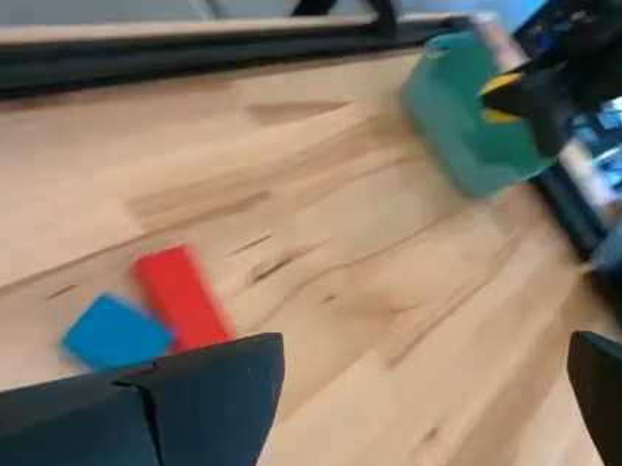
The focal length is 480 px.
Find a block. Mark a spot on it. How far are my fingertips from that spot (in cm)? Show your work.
Where the fingertips would meet: pixel (428, 356), depth: about 11.0 cm
Block: pixel (165, 269), depth: about 25.6 cm
Forward = object depth - fingertip depth = 25.6 - 11.0 = 14.6 cm
Right of the fingertips: about -12.6 cm
Down from the fingertips: about -2.1 cm
Total distance = sqrt(forward^2 + right^2 + down^2) = sqrt(14.6^2 + (-12.6)^2 + (-2.1)^2) = 19.4 cm
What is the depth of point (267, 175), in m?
0.340
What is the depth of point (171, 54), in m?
0.315
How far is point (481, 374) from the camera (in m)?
0.387
